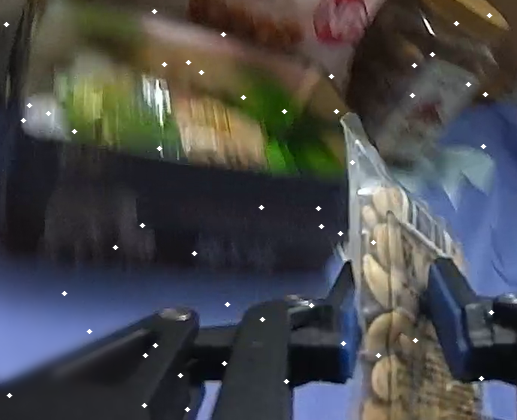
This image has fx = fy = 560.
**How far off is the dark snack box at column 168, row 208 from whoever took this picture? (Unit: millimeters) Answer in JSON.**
{"estimate_mm": 257}

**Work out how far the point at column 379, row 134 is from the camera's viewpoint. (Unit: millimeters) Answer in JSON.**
{"estimate_mm": 448}

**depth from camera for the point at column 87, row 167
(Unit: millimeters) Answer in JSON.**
{"estimate_mm": 228}

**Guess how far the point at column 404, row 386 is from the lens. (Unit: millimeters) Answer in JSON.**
{"estimate_mm": 132}

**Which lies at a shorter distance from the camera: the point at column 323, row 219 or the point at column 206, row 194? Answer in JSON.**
{"estimate": "point at column 206, row 194"}

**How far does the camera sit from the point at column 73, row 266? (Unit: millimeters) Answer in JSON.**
{"estimate_mm": 265}

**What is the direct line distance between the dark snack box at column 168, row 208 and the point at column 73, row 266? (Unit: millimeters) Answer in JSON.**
{"estimate_mm": 59}

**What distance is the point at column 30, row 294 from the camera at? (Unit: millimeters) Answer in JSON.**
{"estimate_mm": 242}

